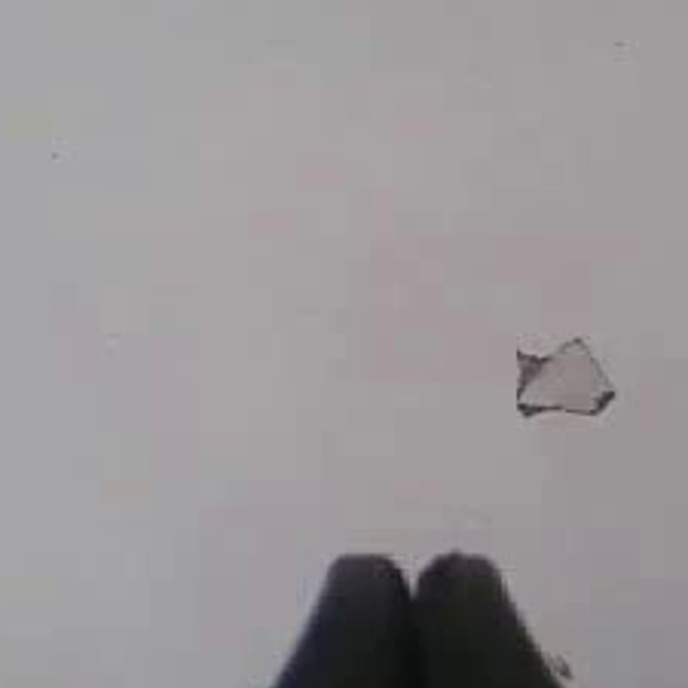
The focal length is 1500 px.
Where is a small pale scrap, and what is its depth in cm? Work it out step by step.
Pixel: (561, 380)
Endpoints: (517, 380), (605, 376)
Size in pixels = √((605 - 517)² + (380 - 376)²) = 88 px
True size ≈ 1.8 cm
Depth = focal length × true size / size in pixels = 1500 × 1.8 / 88 = 30.7 cm
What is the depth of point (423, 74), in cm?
39.3
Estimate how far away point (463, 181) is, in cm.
36.1
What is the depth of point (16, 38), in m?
0.411
